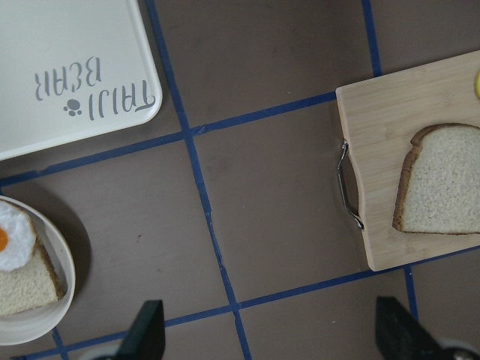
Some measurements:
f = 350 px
Prompt: If the tray seen at (80,78) were pushed a little toward the left edge of the frame, would it get farther from the centre?
Response: yes

Prompt: Which side should I shove the tray seen at (80,78) from, right or left, so it slides out of the frame across the closer side edge?
Response: right

